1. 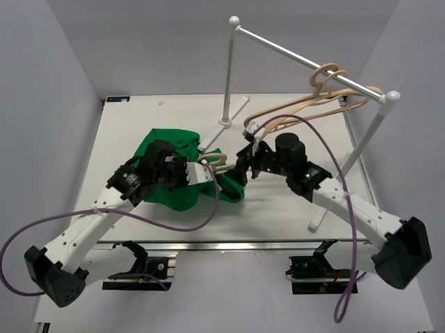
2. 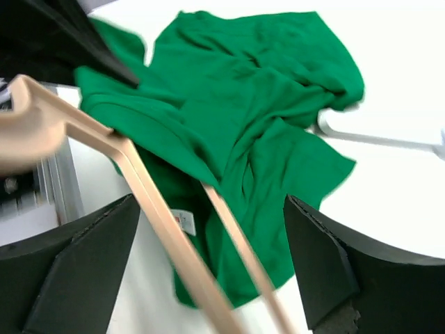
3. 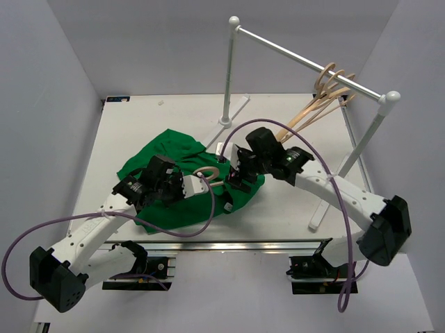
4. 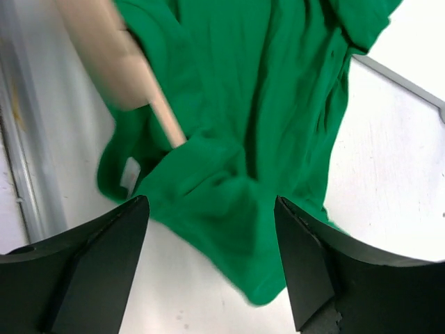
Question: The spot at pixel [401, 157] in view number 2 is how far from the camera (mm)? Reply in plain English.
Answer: Roughly 375 mm from the viewpoint.

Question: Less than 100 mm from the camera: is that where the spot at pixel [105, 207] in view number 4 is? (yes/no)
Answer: No

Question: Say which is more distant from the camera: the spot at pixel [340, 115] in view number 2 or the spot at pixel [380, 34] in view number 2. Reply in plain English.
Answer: The spot at pixel [380, 34] in view number 2 is further.

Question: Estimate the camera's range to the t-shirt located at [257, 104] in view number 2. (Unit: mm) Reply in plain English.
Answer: The depth is 403 mm.

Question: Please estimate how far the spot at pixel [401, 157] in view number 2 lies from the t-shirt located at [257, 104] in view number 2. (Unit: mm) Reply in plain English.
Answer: That's roughly 215 mm.

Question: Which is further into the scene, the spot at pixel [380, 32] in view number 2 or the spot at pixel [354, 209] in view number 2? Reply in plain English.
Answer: The spot at pixel [380, 32] in view number 2, I'd say.

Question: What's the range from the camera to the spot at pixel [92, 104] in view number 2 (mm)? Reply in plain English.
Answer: 152 mm.

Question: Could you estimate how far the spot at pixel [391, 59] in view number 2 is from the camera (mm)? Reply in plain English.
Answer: I'd estimate 440 mm.

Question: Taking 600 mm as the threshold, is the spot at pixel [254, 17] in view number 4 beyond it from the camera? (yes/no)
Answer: No

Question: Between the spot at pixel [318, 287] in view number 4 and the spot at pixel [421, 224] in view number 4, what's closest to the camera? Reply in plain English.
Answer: The spot at pixel [318, 287] in view number 4, by the look of it.

